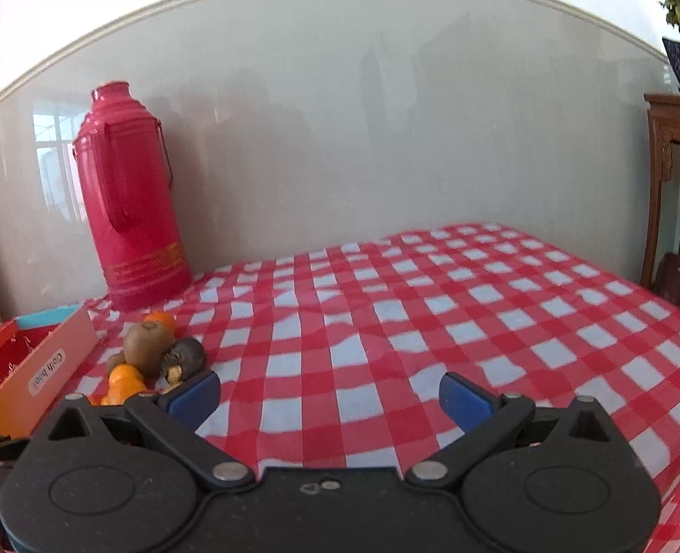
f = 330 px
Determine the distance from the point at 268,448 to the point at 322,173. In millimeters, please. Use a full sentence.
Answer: In the real scene, the point at 268,448 and the point at 322,173 are separated by 473 millimeters, point to point.
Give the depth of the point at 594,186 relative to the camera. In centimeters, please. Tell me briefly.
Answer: The point at 594,186 sits 63.4 centimeters from the camera.
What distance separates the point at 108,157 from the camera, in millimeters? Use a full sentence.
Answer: The camera is separated from the point at 108,157 by 351 millimeters.
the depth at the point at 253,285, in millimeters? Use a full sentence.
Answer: The camera is separated from the point at 253,285 by 450 millimeters.
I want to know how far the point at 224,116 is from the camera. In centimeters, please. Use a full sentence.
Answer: Looking through the camera, the point at 224,116 is about 51.0 centimeters away.
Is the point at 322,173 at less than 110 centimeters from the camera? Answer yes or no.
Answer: yes
